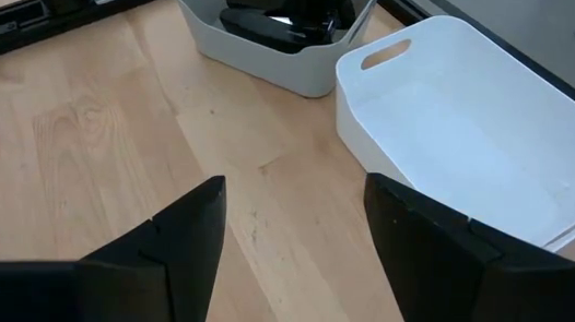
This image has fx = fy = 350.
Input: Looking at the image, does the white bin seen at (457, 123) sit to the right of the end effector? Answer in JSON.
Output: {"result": true}
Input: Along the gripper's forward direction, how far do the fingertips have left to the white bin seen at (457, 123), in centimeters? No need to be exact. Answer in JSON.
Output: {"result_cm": 23}
